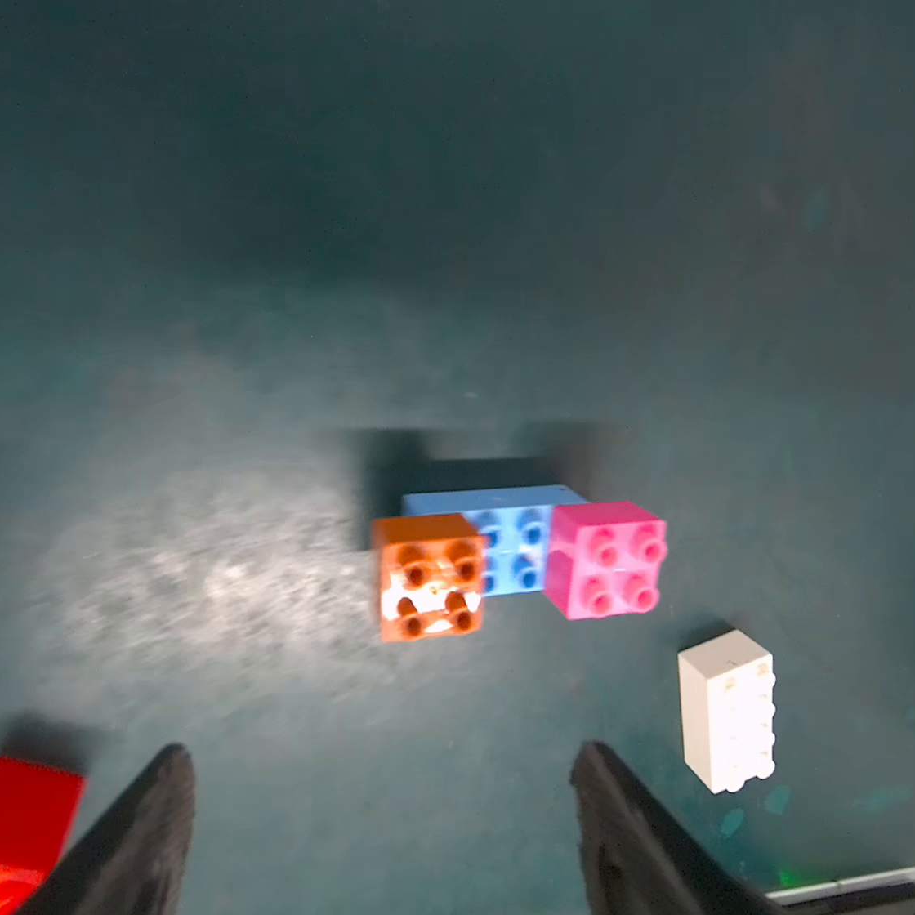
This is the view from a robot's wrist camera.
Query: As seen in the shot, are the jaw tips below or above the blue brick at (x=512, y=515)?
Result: Below.
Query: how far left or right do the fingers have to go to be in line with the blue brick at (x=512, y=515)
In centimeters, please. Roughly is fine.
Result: 4 cm to the right.
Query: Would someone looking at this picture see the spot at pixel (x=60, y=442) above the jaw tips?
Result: Yes.
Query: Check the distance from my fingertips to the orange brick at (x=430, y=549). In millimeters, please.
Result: Approx. 77 mm.
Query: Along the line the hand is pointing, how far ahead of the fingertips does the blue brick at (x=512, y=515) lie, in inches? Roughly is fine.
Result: Approx. 4 in.
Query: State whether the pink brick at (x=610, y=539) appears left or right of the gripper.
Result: Right.
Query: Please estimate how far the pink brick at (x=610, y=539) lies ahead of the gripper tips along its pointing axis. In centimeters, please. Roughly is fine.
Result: Approx. 8 cm.
